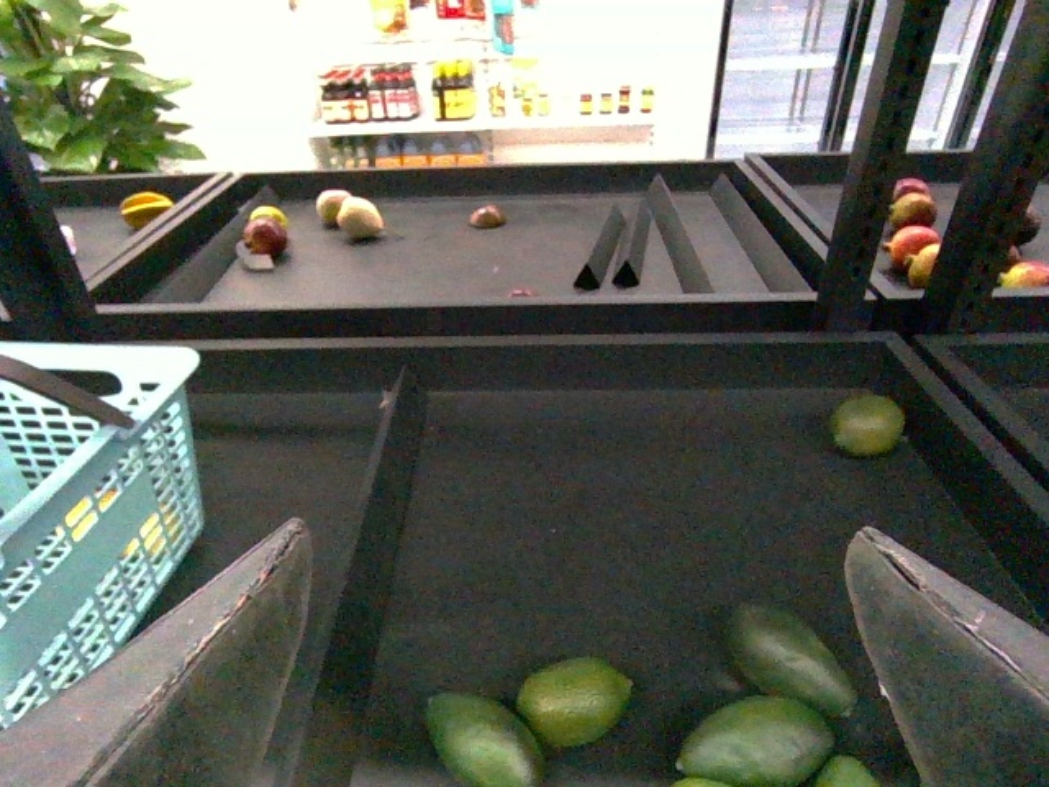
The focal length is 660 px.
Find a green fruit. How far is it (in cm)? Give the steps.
Location: (574, 700)
Opposite edges: (535, 732), (612, 666)
Size in the image = sqrt((612 - 535)^2 + (732 - 666)^2) = 101 px
Actual size: about 7.2 cm
Distance from the camera = focal length * actual size / size in the image = 660 * 7.2 / 101 = 47.0 cm
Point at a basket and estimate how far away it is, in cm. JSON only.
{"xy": [99, 494], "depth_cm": 46.2}
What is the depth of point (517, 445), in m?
0.777
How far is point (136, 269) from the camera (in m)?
1.107
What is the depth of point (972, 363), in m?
0.845
